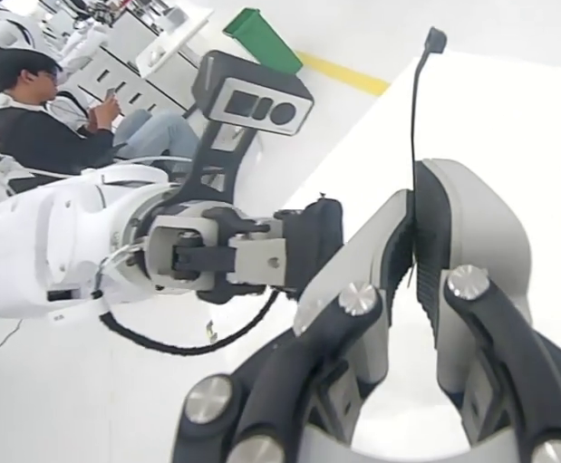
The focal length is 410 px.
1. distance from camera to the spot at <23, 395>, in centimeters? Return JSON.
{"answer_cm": 293.3}
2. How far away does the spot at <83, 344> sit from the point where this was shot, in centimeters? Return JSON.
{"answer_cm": 278.4}
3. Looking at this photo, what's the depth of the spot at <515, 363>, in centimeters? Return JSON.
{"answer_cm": 6.5}
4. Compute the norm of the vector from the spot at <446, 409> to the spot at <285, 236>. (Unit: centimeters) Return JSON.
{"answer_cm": 25.5}
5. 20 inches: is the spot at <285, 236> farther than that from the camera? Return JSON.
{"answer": false}
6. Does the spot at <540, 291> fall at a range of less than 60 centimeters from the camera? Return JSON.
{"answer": true}
